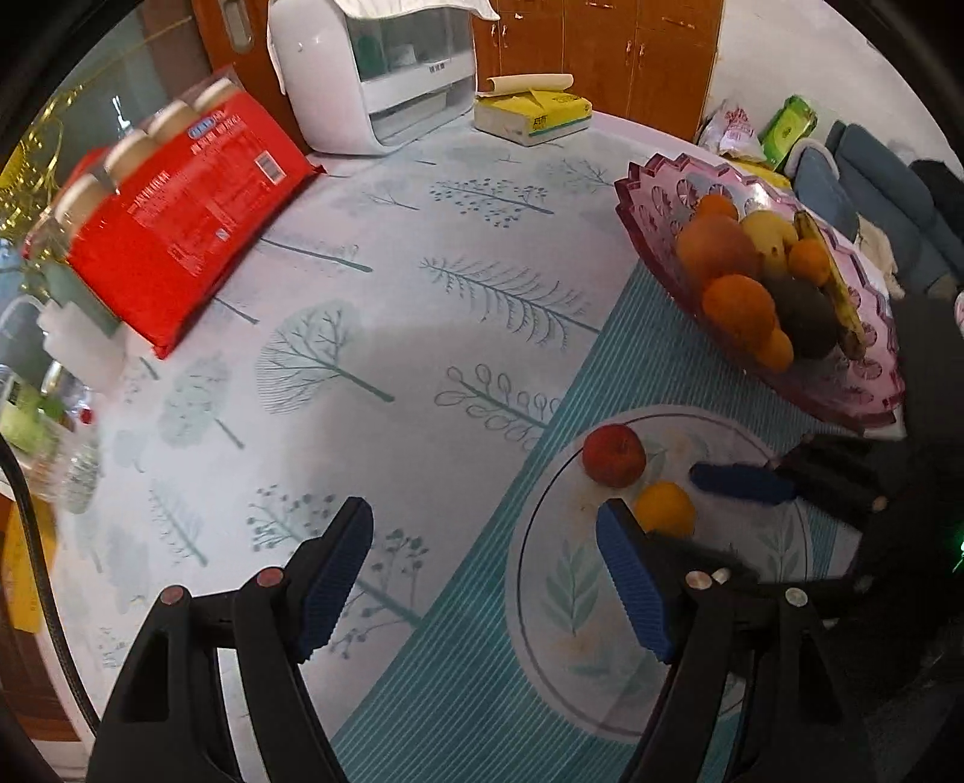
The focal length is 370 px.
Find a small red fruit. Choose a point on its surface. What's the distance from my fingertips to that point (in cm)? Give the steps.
Where the fingertips would meet: at (479, 505), depth ≈ 13.1 cm
Small red fruit: at (614, 455), depth ≈ 17.3 cm
Ahead = object depth − fingertip depth = 17.3 − 13.1 = 4.2 cm
Right of the fingertips ≈ 6.6 cm
Down from the fingertips ≈ -1.2 cm
Distance = √(ahead² + right² + down²) = √(4.2² + 6.6² + (-1.2)²) = 7.9 cm
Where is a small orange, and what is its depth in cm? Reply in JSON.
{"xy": [738, 303], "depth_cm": 15.7}
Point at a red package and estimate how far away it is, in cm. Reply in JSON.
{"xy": [242, 170], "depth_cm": 26.5}
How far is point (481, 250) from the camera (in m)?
0.282
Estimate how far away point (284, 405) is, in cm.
22.8
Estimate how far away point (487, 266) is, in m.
0.273
